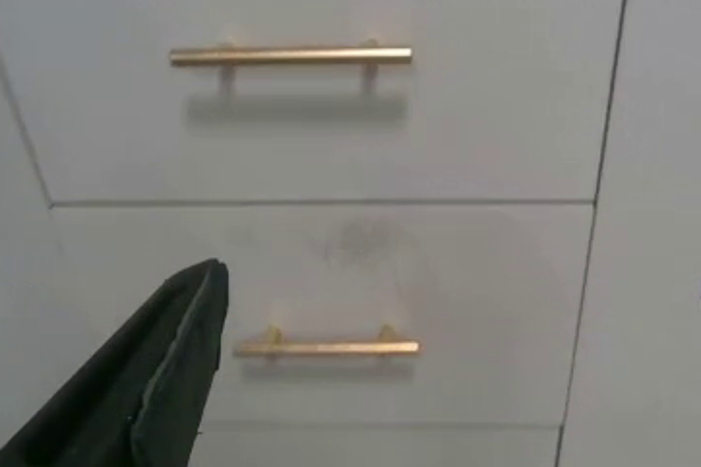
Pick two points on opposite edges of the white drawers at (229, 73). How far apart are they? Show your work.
Physical span ≈ 39.1 cm
Edge pixels: (8, 73), (605, 73)
Span in pixels = 605 − 8 = 597 px
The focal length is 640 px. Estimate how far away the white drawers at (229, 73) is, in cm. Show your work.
Depth = focal length × physical span ÷ span in pixels = 640 × 39.1 ÷ 597 = 41.9 cm
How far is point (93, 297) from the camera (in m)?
0.521
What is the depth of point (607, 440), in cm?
61.5
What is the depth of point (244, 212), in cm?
47.0
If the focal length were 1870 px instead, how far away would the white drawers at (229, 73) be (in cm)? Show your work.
Depth = focal length × physical span ÷ span in pixels = 1870 × 39.1 ÷ 597 = 122.5 cm
